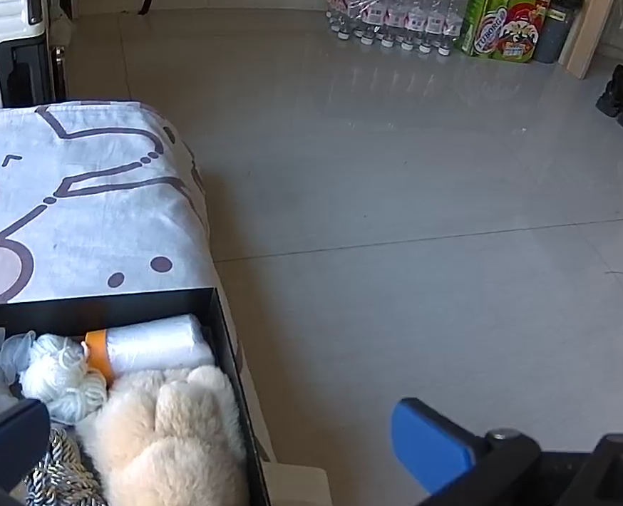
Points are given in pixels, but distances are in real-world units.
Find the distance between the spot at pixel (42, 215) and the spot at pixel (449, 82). 113.8 cm.
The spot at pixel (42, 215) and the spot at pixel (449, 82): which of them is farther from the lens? The spot at pixel (449, 82).
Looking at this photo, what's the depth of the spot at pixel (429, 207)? 91.1 cm.
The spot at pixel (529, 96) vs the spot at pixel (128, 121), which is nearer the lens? The spot at pixel (128, 121).
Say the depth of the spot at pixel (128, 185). 53.4 cm.
